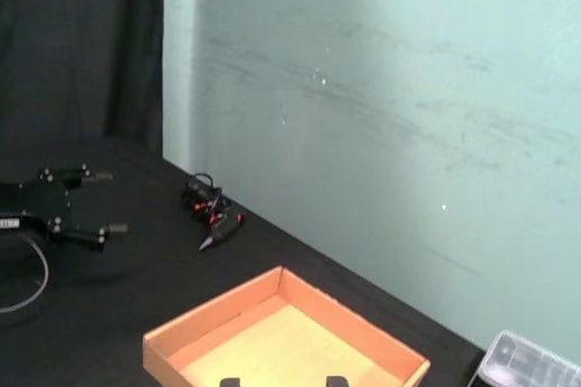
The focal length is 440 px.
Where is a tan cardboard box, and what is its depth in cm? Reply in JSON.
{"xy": [219, 328], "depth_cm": 48.6}
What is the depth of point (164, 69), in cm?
112.2
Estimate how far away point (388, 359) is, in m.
0.47
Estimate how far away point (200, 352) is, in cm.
45.1
